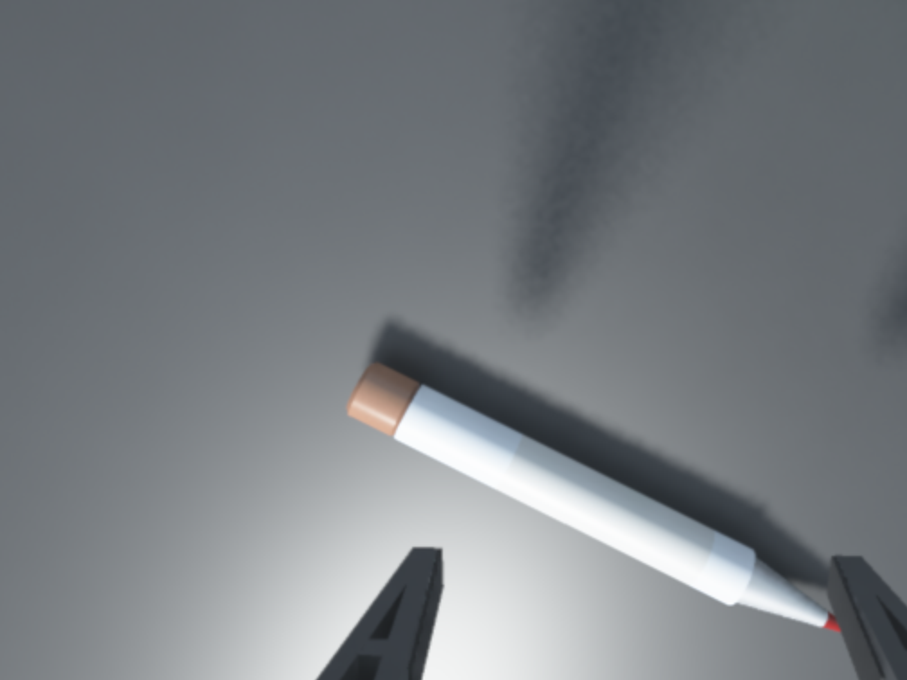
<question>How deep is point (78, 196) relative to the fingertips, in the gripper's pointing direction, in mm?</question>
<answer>about 53 millimetres</answer>
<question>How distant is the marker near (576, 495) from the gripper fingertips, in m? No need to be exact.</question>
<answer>about 0.03 metres</answer>
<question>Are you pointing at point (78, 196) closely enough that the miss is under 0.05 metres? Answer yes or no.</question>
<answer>no</answer>
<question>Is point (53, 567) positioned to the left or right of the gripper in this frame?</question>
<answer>left</answer>
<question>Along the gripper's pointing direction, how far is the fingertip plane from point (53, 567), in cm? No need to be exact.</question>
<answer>about 4 centimetres</answer>
